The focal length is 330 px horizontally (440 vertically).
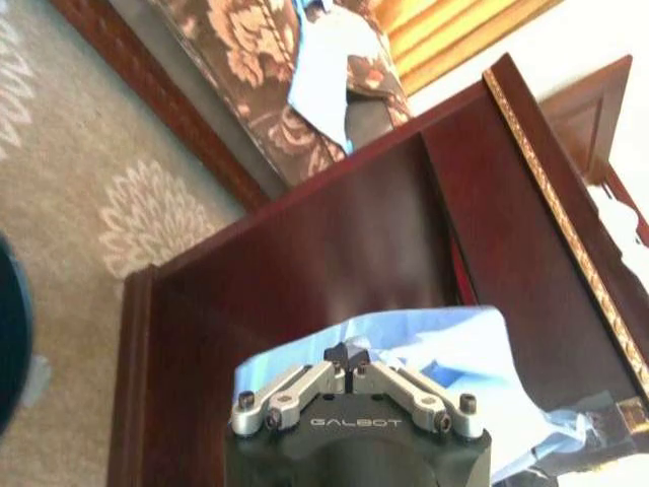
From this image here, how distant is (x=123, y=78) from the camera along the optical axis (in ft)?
2.500

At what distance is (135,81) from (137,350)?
0.464 m

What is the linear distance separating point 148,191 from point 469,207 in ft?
2.476

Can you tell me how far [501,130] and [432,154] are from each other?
0.365ft

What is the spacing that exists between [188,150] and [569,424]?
103.2 cm

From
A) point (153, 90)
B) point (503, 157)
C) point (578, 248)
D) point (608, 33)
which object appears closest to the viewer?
point (578, 248)

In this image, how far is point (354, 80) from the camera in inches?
46.18

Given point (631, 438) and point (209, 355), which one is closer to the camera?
point (631, 438)

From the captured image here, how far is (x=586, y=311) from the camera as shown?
0.417 m

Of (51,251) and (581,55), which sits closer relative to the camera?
(51,251)

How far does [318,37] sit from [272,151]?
41.1 centimetres

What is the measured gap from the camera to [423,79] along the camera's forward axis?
3155 millimetres

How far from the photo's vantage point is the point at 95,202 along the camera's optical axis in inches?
27.37

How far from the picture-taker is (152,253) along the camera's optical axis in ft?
2.629

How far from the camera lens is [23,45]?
0.638 meters

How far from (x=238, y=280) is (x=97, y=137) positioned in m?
0.419

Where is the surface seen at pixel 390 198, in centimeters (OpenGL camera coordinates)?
(11.1, 6.6, -59.7)

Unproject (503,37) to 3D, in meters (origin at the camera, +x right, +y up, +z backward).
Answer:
(1.521, 1.373, -2.876)

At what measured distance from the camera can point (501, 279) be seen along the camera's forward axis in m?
0.463

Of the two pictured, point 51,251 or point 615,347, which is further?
point 51,251

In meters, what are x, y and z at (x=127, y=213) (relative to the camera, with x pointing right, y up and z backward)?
(-0.468, 0.058, -0.763)

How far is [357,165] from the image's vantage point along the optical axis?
60.3cm

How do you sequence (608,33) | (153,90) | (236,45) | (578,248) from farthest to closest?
(608,33) > (153,90) > (236,45) > (578,248)
